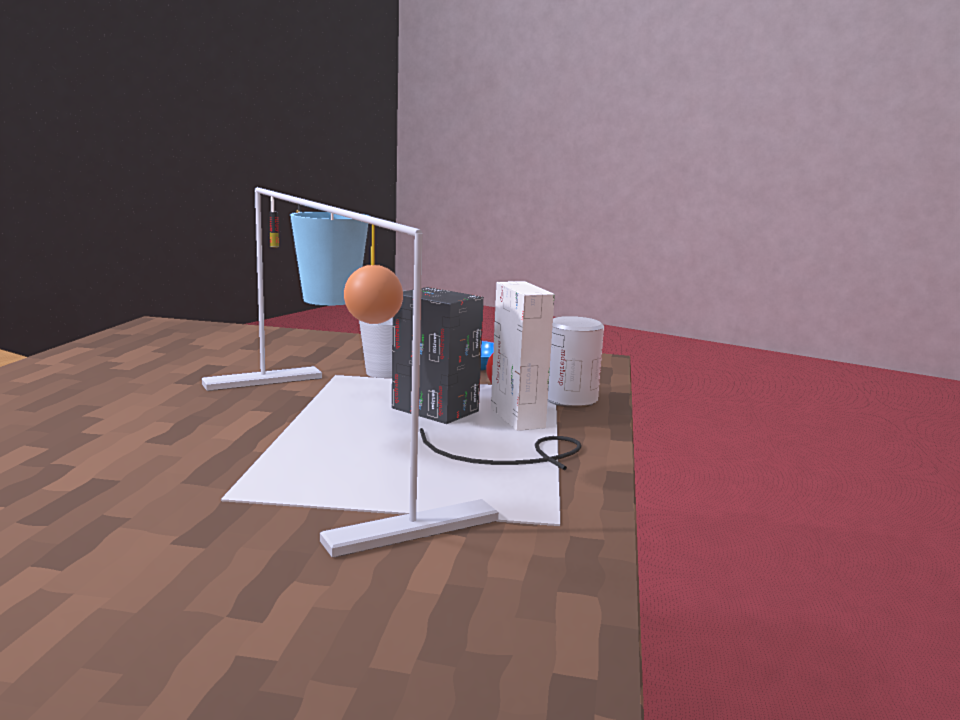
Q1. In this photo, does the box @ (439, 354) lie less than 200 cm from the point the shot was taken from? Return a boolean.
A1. true

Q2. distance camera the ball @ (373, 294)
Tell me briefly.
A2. 71.8 cm.

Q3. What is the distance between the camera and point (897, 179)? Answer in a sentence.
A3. It's about 372.9 cm away.

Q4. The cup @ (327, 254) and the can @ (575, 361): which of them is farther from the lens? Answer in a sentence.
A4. The can is deeper.

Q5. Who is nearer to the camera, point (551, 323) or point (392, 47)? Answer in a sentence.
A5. Point (551, 323) is in front.

